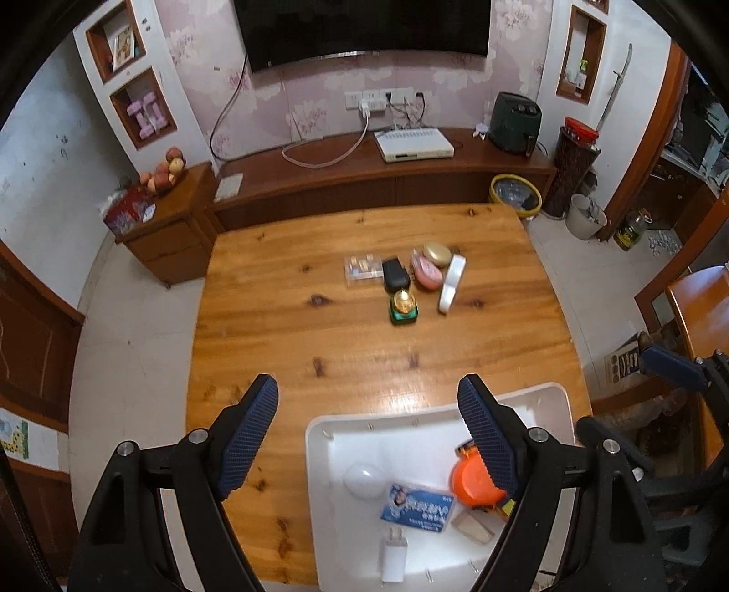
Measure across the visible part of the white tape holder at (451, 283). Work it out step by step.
Actual span ~ 9.1 cm
Edge pixels: (441, 313), (460, 255)
Span in pixels = sqrt((460 - 441)**2 + (313 - 255)**2) = 61 px
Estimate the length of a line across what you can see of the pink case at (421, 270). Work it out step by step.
Actual span ~ 6.4 cm
Edge pixels: (410, 261), (441, 287)
Span in pixels = sqrt((441 - 410)**2 + (287 - 261)**2) = 40 px
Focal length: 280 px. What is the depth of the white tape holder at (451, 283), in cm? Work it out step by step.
Distance from the camera = focal length * actual span / span in pixels = 280 * 9.1 / 61 = 41.8 cm
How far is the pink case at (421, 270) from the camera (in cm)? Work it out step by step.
Distance from the camera = focal length * actual span / span in pixels = 280 * 6.4 / 40 = 44.8 cm
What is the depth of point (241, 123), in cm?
107.2
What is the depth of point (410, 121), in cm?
121.0
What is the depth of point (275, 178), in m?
1.096
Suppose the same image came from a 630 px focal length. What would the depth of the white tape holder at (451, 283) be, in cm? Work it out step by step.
Distance from the camera = focal length * actual span / span in pixels = 630 * 9.1 / 61 = 94.0 cm
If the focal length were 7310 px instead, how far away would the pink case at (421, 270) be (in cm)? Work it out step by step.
Distance from the camera = focal length * actual span / span in pixels = 7310 * 6.4 / 40 = 1169.6 cm
